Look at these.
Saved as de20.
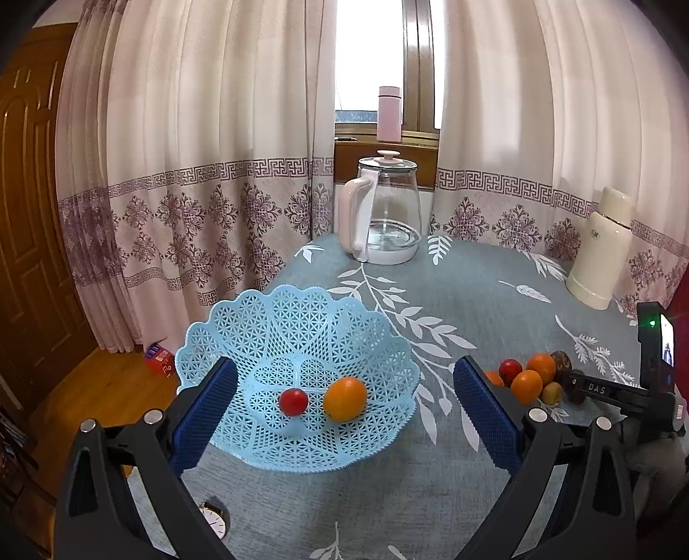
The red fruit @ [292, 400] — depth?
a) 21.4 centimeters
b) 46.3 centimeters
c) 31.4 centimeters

a

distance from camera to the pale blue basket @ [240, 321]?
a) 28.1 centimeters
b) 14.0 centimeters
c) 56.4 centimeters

a

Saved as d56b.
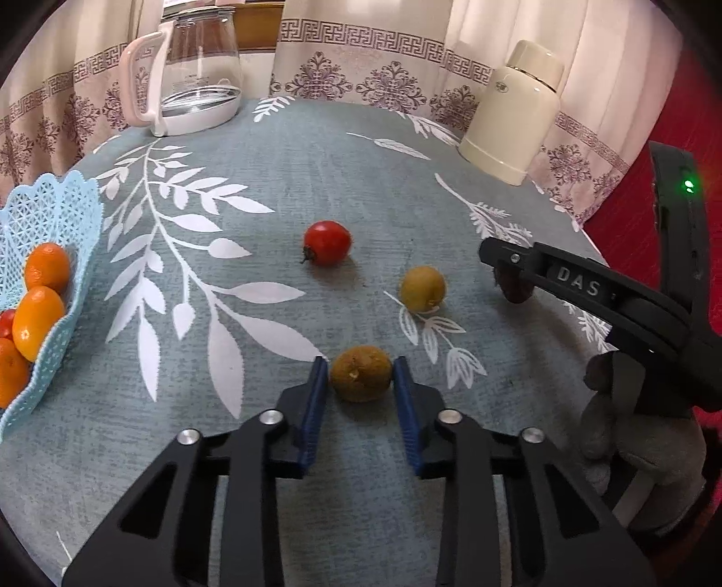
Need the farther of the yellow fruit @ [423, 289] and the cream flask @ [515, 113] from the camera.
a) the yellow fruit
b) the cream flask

b

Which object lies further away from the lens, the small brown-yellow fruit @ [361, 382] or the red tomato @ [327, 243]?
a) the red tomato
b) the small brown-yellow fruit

a

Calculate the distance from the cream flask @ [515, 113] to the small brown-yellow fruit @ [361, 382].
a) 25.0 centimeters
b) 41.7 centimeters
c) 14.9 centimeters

b

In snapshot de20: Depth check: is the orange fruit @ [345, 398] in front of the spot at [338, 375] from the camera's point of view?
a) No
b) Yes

b

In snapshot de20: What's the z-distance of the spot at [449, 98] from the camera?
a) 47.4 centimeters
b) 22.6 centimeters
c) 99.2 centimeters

a

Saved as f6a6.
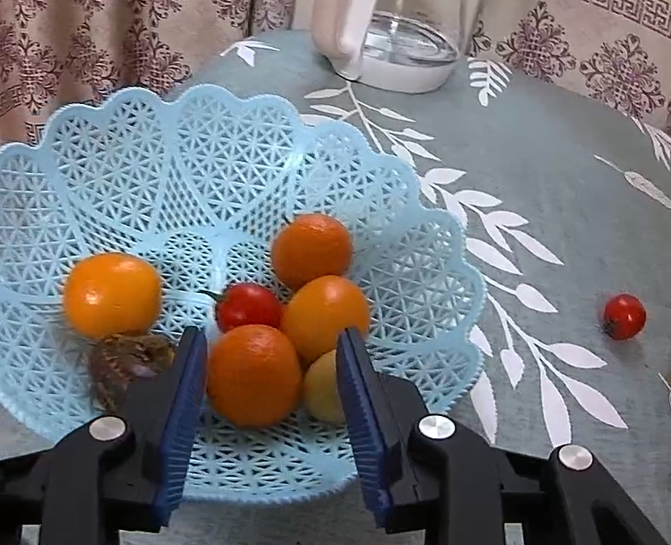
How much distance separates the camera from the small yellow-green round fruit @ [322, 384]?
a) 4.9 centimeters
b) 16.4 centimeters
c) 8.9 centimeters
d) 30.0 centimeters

b

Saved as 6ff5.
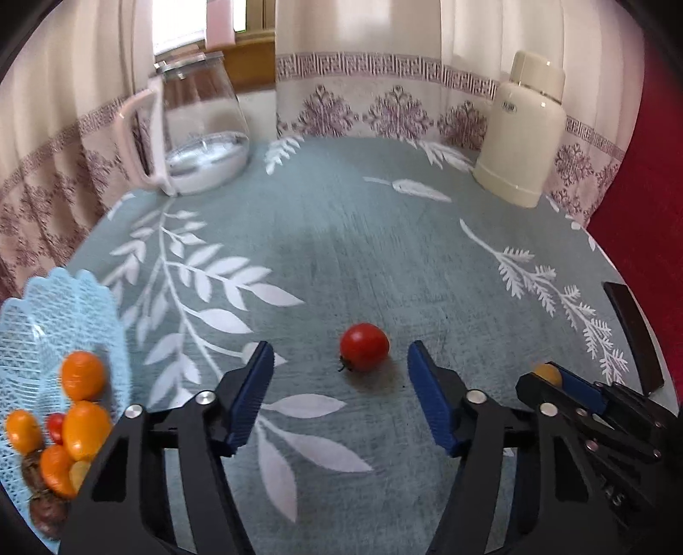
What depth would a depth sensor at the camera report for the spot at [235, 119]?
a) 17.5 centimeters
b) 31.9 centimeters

b

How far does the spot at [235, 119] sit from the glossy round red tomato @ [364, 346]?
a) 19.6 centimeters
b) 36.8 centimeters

b

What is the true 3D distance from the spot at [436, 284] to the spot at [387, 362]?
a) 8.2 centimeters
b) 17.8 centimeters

a

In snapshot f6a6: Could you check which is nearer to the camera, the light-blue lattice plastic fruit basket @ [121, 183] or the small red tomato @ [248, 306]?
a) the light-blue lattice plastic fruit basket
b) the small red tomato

b

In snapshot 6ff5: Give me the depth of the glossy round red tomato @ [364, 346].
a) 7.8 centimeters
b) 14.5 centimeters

b

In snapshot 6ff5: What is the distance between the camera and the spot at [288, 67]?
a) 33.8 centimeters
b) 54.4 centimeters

a

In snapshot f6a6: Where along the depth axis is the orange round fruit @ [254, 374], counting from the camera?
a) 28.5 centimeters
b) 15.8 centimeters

b

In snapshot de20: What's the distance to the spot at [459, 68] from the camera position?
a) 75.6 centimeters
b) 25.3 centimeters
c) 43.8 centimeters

c

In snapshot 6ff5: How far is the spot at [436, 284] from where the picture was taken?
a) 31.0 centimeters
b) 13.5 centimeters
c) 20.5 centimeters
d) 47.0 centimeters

c

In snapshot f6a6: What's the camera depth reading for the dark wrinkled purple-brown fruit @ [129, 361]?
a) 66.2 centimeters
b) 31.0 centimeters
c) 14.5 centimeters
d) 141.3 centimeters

c

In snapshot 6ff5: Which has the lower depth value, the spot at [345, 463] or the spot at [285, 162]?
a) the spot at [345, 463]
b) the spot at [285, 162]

a

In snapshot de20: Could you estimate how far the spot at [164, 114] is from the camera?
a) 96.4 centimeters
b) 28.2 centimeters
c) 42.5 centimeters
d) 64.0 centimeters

d

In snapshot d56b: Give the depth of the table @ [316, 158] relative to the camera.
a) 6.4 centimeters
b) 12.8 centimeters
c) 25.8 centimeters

c

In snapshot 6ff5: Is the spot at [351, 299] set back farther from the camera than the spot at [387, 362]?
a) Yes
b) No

a

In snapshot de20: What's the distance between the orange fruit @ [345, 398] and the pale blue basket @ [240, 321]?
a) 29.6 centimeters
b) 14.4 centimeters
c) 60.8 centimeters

b

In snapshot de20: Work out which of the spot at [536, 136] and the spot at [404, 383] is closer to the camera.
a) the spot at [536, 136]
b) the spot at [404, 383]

b

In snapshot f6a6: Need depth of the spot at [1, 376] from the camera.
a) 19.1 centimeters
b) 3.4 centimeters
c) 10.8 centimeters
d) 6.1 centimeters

c

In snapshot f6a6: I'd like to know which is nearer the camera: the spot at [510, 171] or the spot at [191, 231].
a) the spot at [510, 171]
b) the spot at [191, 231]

b

